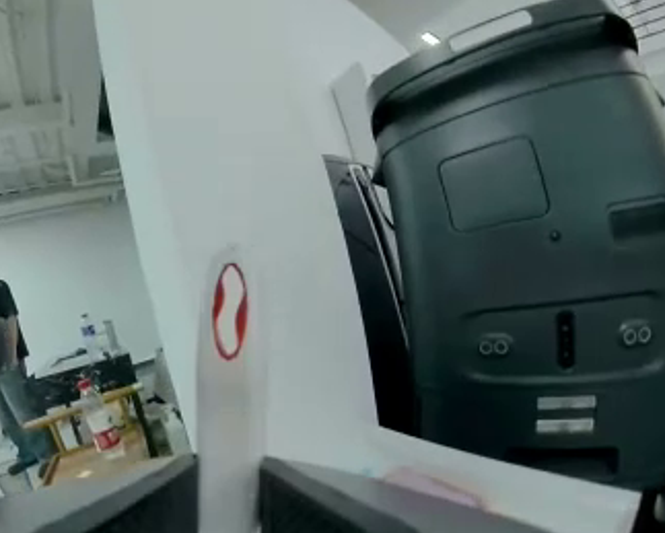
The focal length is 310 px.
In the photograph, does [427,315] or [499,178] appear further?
[427,315]

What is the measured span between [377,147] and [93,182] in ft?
11.627

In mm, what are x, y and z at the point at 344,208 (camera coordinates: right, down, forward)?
(37, -163, 906)

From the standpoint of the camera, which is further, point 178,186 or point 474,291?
point 474,291

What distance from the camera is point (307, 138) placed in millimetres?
429

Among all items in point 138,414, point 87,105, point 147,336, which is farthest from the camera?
point 147,336

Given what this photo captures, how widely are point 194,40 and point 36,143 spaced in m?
3.086

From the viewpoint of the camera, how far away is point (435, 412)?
57.9cm

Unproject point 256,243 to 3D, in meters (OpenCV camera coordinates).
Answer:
(-0.085, -0.027, 0.346)

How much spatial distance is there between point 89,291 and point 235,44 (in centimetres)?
347.7

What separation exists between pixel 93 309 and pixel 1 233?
4.685ft

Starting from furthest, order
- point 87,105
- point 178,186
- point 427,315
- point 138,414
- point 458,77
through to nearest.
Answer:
point 87,105, point 138,414, point 427,315, point 458,77, point 178,186

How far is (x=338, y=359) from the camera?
405 mm

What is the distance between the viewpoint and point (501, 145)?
475 millimetres

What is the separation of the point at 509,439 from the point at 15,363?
2741mm

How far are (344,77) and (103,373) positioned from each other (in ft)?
7.020

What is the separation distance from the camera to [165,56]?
0.307m

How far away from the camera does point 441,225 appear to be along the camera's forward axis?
21.46 inches

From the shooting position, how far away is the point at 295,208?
0.393 m

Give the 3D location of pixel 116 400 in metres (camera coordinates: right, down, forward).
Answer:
(-0.654, 0.412, 0.747)

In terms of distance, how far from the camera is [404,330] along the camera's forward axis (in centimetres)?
91.6

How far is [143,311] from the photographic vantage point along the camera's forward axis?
304.6 cm

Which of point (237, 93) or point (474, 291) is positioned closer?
point (237, 93)
